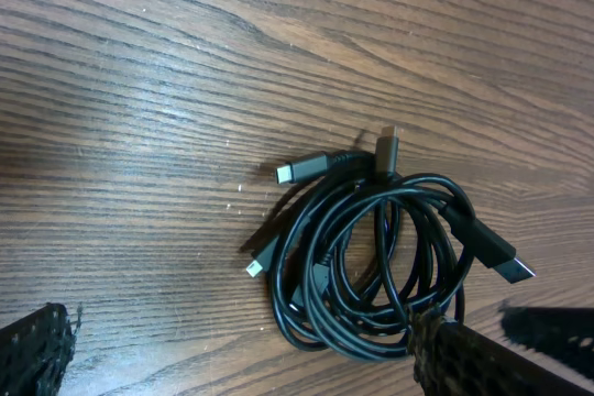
### To line the hand up with the silver-tipped plug at pixel (293,173), how far left or right, and how far up or down (centimeters)? No need to be exact. Answer in a sentence.
The move is 2 centimeters right and 1 centimeter up.

### What is the remaining forward travel for the fingers to reach the silver-tipped plug at pixel (293,173) (centimeters)? No need to be exact. Tell me briefly.
About 9 centimeters.

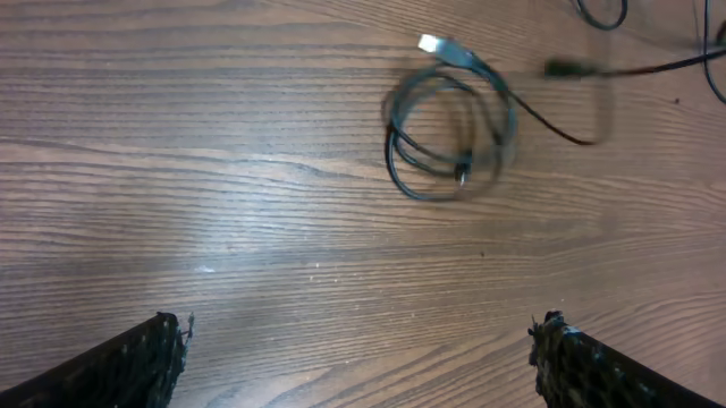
### To line the hand up with the pale plug at pixel (430,45), how far left or right, and how far up or down (centimeters)? No need to be exact. Answer in a sentence.
The move is 6 centimeters right and 5 centimeters up.

### What is the remaining forward travel for the fingers to reach the small coil at pixel (393,147) (centimeters)? No need to be exact. Tell me briefly.
About 24 centimeters.

